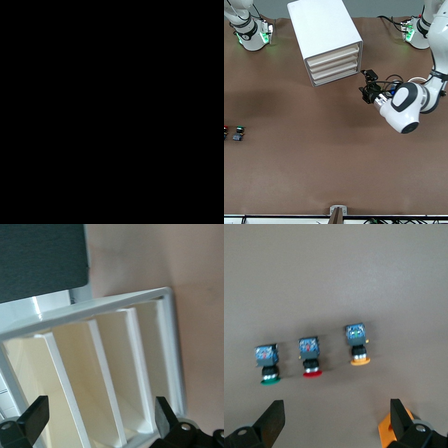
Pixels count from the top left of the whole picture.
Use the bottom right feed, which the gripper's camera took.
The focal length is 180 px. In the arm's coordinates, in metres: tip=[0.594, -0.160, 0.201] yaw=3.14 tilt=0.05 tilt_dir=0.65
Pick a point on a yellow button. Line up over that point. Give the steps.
Yellow button: at (357, 346)
Where the gripper would land: (347, 350)
Offset right in the picture ≈ 0.022 m
Offset up in the picture ≈ 0.012 m
Picture right, in the arm's axes = (cos(yaw), sin(yaw)) = (cos(3.14), sin(3.14)) = (-1.000, 0.002)
Picture up, in the arm's axes = (-sin(yaw), cos(yaw)) = (-0.002, -1.000)
Move = offset right * picture right + offset up * picture up = 0.022 * (-1.000, 0.002) + 0.012 * (-0.002, -1.000) = (-0.022, -0.012) m
Target = tip + move = (0.594, -0.160) + (-0.022, -0.012) = (0.572, -0.172) m
Distance to move = sqrt((-0.022)^2 + (-0.012)^2) = 0.025 m
Lined up before moving (within 0.02 m)? 0.025 >= 0.02, so no
